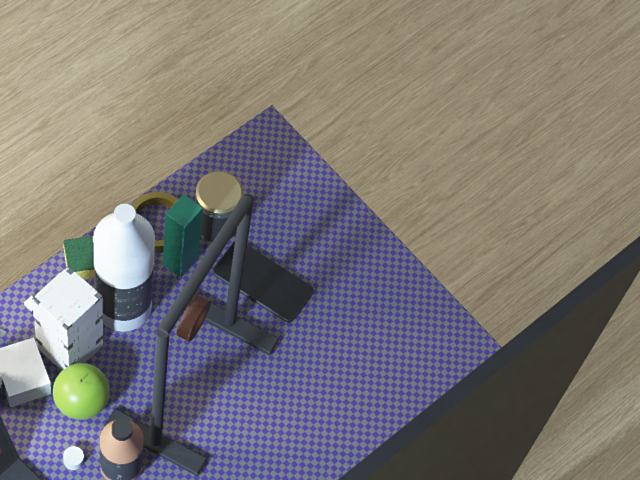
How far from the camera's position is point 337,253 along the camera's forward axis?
9.318 feet

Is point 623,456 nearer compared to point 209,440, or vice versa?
point 209,440

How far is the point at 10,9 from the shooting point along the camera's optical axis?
3.89 m

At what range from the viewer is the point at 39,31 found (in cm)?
387.4

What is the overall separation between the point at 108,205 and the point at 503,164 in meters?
0.86

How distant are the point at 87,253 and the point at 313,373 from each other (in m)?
0.40

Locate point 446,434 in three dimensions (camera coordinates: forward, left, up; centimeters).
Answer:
(225.4, -16.1, -24.7)

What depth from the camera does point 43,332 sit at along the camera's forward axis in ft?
8.63

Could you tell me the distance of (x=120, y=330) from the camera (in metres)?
2.74

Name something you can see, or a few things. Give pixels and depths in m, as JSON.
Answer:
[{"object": "box", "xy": [68, 319], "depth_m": 2.541}]

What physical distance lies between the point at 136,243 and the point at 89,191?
1.22m

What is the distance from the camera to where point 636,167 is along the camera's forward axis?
12.722 feet

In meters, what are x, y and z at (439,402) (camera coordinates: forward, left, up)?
(2.141, -0.144, -0.196)

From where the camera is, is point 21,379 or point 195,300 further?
point 21,379

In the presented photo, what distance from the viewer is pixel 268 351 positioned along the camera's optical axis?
2739mm

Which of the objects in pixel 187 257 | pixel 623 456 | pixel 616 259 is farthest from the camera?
pixel 623 456

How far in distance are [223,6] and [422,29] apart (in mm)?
448

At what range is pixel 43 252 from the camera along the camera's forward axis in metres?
3.64
